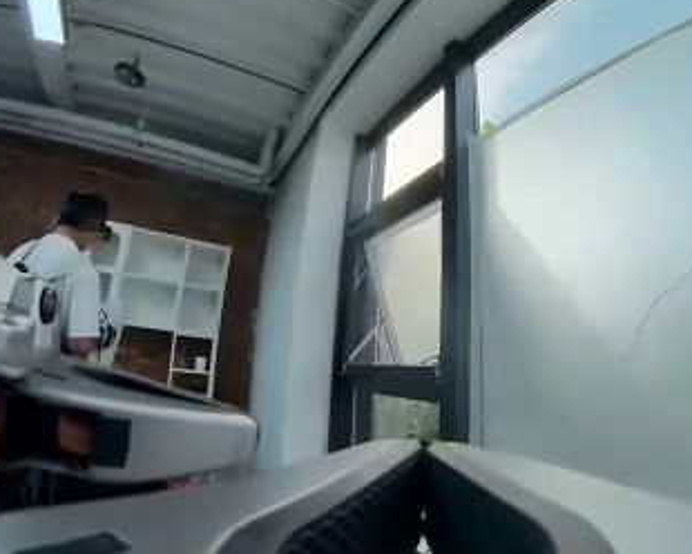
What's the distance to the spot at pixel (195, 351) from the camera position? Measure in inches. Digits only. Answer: 91.8
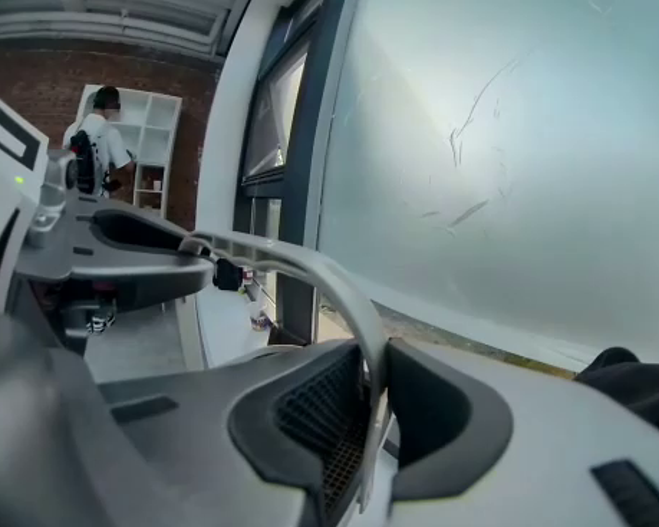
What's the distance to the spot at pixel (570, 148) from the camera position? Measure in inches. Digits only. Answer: 6.5
